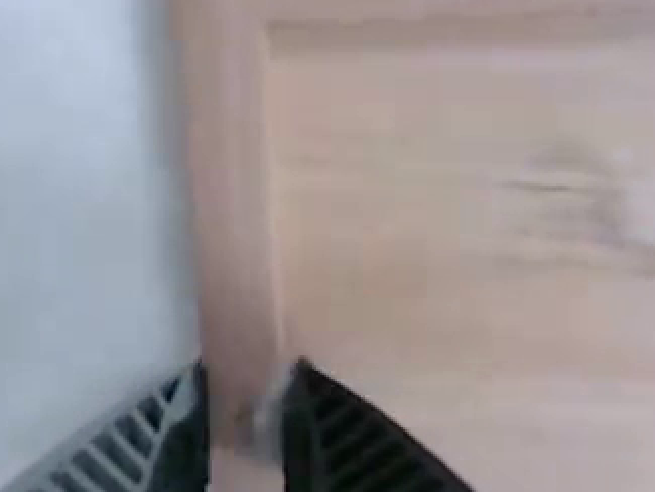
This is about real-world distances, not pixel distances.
Find the distance between the spot at pixel (601, 236) and the spot at pixel (283, 289). 3.9 centimetres.
Compute the depth of the spot at pixel (132, 152) in camera coordinates. 10.6 centimetres.
how far the spot at pixel (611, 329) from the spot at pixel (587, 93) 3.1 centimetres.
